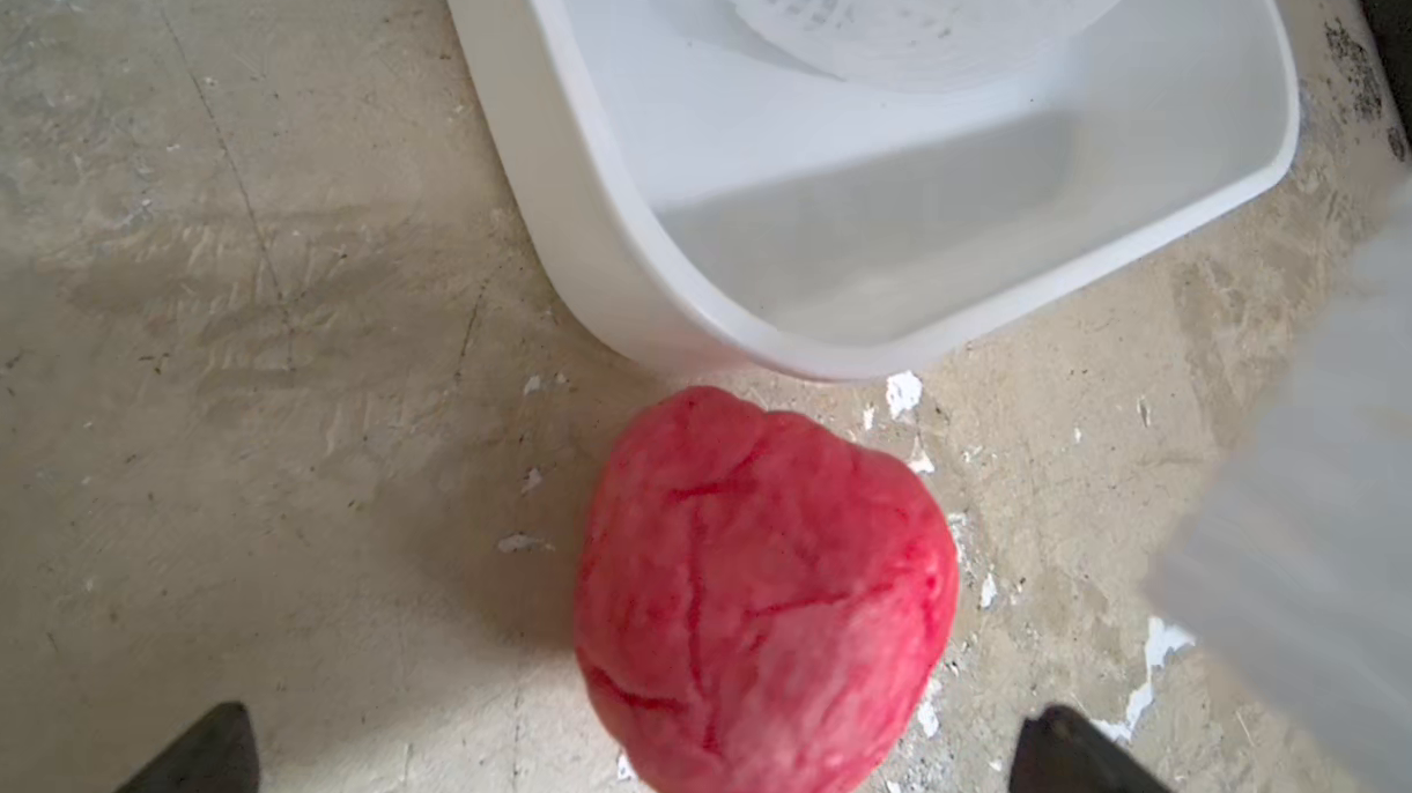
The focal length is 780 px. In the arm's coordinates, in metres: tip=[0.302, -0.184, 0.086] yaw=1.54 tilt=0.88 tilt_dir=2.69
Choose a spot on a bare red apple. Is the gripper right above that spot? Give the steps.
Bare red apple: pixel (760, 608)
Spot straight below the gripper: (482, 683)
Offset right in the picture ~ 0.028 m
Offset up in the picture ~ 0.015 m
Picture right, in the arm's axes = (cos(yaw), sin(yaw)) = (cos(1.54), sin(1.54)) = (0.031, 1.000)
Picture up, in the arm's axes = (-sin(yaw), cos(yaw)) = (-1.000, 0.031)
Move = offset right * picture right + offset up * picture up = 0.028 * (0.031, 1.000) + 0.015 * (-1.000, 0.031) = (-0.014, 0.028) m
New position = tip + move = (0.302, -0.184) + (-0.014, 0.028) = (0.288, -0.156) m
Distance to move = sqrt((-0.014)**2 + 0.028**2) = 0.031 m
Lined up (within 0.02 m)? 0.031 >= 0.02, so no
